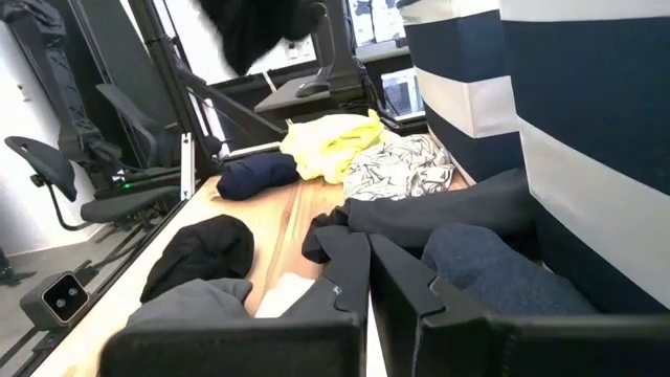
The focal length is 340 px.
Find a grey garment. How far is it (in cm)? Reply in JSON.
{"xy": [201, 302], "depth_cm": 28.8}
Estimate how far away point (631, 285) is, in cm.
17.3
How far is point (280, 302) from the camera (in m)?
0.301
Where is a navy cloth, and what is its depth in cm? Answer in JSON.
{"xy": [264, 171], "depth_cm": 61.4}
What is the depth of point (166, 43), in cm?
66.3
